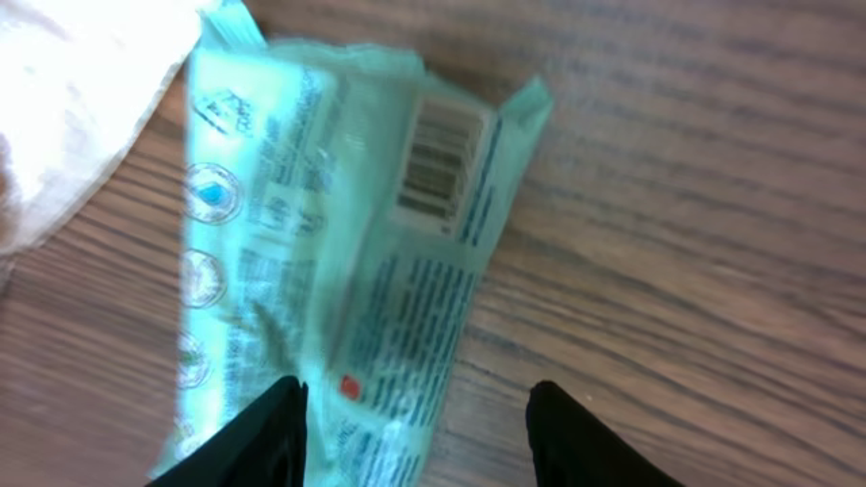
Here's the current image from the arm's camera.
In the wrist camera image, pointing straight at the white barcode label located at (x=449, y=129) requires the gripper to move up.
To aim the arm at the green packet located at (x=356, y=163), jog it 1.7 centimeters to the left and 4.5 centimeters up.
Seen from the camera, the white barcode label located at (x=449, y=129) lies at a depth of 9.8 centimeters.
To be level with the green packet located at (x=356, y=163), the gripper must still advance 3.0 centimeters.
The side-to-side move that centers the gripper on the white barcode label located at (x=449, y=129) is 0.5 centimeters to the right.
